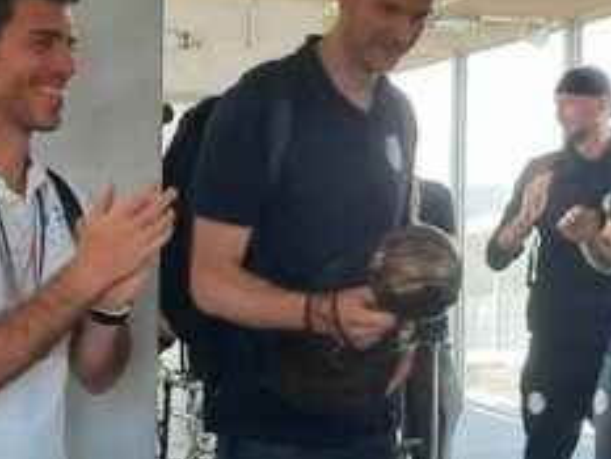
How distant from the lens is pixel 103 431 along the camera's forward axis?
9.72 ft

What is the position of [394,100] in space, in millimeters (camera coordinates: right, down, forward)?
(170, -246, 2599)

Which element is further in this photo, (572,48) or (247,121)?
(572,48)

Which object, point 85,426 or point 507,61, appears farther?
point 507,61

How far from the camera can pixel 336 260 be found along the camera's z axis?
2462mm

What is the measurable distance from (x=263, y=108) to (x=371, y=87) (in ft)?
0.82

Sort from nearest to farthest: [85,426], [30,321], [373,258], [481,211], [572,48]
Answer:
[30,321], [373,258], [85,426], [572,48], [481,211]

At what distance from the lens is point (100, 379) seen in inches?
90.5

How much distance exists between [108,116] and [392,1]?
0.76m

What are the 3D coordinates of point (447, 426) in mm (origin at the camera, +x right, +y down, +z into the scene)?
(596, 827, 5747)

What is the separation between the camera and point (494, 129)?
1210 cm

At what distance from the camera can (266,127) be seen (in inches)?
94.7

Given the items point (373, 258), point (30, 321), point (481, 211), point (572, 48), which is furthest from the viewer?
point (481, 211)

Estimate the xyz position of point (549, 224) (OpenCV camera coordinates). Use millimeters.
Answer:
(830, -19, 4642)

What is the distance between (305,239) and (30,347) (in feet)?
2.27

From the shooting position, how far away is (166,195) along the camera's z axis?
197 centimetres

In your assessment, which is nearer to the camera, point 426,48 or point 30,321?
point 30,321

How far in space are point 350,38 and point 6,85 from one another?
28.2 inches

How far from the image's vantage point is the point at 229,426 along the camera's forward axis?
2468 mm

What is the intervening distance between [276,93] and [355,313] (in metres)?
0.43

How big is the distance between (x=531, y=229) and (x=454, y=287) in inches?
96.4

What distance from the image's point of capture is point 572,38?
10522 mm

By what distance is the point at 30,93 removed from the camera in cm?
204
